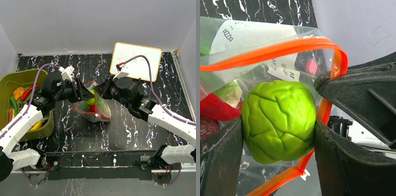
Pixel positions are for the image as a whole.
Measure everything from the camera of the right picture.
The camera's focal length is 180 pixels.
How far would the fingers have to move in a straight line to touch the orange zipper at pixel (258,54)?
Approximately 61 mm.
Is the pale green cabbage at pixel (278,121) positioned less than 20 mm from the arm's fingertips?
No.
